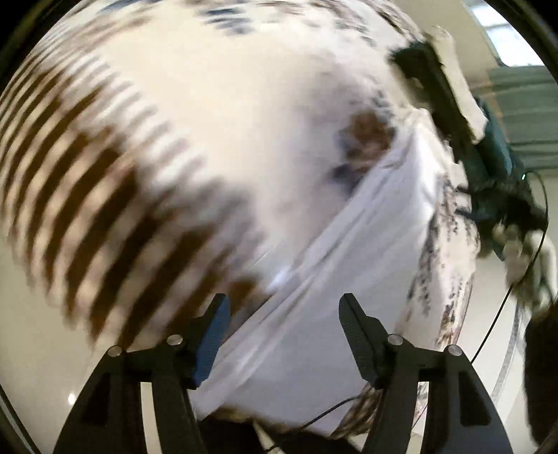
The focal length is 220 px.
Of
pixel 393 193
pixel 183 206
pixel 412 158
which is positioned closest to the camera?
pixel 183 206

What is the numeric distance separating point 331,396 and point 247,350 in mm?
149

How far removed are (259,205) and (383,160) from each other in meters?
0.202

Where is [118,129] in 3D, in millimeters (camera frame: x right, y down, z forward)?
(-115, -72, 113)

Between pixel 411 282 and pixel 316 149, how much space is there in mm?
258

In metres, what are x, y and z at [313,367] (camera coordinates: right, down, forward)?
(0.037, 0.148, 0.194)

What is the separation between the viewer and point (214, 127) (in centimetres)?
15.3

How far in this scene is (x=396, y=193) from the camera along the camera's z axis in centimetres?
27.7

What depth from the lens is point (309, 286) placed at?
191 mm

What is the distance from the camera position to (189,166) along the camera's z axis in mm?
143

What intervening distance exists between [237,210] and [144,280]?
0.281 feet

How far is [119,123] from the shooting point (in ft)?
0.371

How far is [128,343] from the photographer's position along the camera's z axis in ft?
0.379

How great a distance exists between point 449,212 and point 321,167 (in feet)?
1.581

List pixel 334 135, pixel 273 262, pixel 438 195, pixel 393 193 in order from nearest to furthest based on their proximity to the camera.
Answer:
pixel 273 262, pixel 334 135, pixel 393 193, pixel 438 195

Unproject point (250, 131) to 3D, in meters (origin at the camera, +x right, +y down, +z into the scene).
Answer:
(-0.024, -0.080, 0.169)

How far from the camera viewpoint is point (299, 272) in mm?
187

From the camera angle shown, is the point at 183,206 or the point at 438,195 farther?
the point at 438,195

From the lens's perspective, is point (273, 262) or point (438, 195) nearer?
point (273, 262)

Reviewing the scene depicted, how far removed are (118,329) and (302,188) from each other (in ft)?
0.635

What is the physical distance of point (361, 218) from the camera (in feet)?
0.750

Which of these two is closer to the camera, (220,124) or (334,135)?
(220,124)

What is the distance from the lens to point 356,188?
9.27 inches
